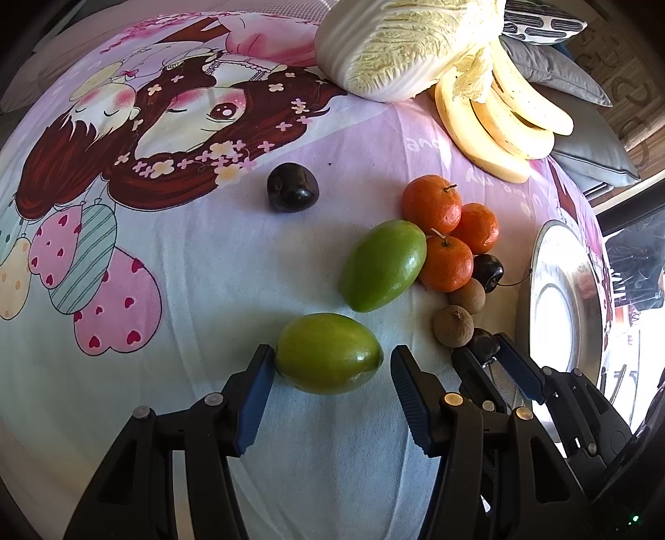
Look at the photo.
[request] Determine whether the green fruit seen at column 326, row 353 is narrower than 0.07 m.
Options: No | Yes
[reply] Yes
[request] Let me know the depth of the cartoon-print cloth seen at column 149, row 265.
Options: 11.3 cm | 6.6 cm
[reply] 11.3 cm
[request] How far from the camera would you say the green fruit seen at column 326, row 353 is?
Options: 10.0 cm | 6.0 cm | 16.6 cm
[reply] 10.0 cm
